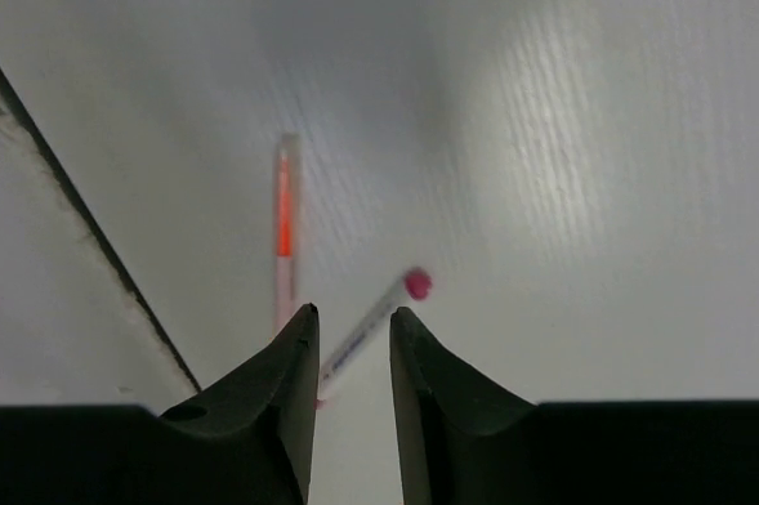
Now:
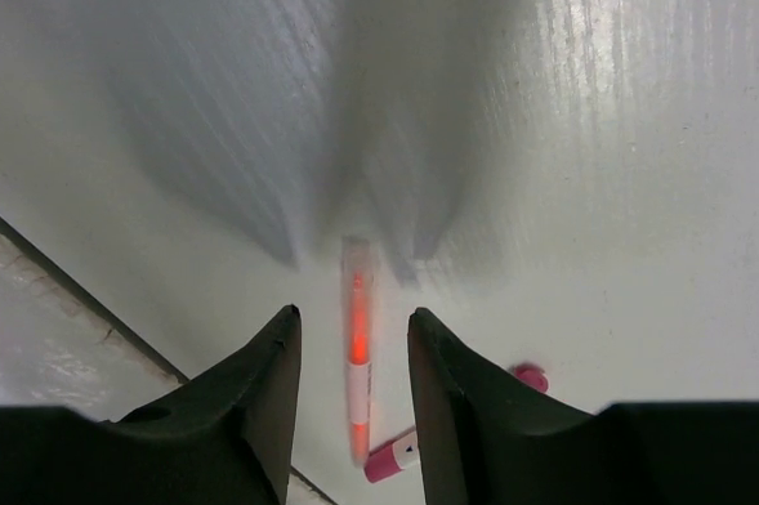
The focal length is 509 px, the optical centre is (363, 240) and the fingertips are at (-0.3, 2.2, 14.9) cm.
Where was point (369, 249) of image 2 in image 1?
[298, 145]
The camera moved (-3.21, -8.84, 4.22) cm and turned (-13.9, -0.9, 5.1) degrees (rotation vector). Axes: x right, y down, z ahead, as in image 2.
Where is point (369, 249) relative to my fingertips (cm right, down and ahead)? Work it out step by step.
Match in image 1: (298, 145)
Lens distortion: small
With the camera's turn undone = (298, 145) rotated by (13.9, 0.9, -5.1) degrees = (287, 15)
Parallax in y = 15 - 249 = -234 px
Pixels from centre = 15 - 240 = -225 px
Depth = (focal length * move down - pixels from centre * move ahead) / parallax = (509 * (-8.84) - (-225) * 4.22) / (-234) = (-4499.56 - (-949.5)) / (-234) = -3550.06 / (-234) = 15.2 cm
Right of the camera = (x - centre x) * depth / focal length = (369 - 363) * 15.2 / 509 = 0.2 cm
Down from the camera = (y - centre y) * depth / focal length = (249 - 240) * 15.2 / 509 = 0.3 cm
Offset = (right, down, depth) - fingertips = (0.2, 0.3, 15.2) - (-0.3, 2.2, 14.9) = (0.5, -1.9, 0.3) cm
Between the fingers? no
